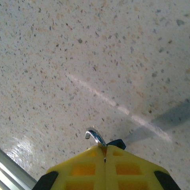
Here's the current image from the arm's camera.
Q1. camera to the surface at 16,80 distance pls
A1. Roughly 170 millimeters.

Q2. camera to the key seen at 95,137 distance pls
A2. Roughly 97 millimeters.

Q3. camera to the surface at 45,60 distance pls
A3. Roughly 145 millimeters.

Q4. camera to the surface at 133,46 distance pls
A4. Roughly 106 millimeters.

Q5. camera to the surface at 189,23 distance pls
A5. Roughly 88 millimeters.

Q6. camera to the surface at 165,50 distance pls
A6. Roughly 98 millimeters.

